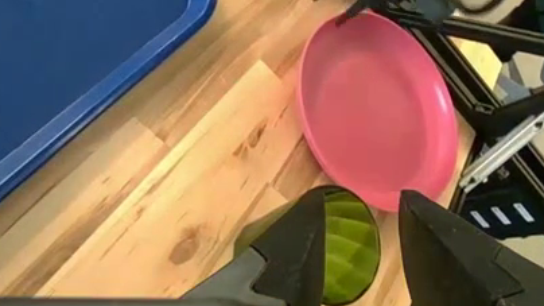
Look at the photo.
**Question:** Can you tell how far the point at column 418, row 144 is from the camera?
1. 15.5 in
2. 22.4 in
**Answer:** 2

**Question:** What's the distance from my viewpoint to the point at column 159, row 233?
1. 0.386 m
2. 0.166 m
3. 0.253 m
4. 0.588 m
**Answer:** 1

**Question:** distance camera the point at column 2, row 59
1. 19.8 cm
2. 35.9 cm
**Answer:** 2

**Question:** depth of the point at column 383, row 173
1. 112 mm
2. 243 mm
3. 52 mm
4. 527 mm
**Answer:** 4

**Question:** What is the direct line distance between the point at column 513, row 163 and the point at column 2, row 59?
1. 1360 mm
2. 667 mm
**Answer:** 2

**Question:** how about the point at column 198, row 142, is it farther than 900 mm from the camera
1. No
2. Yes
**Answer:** 1

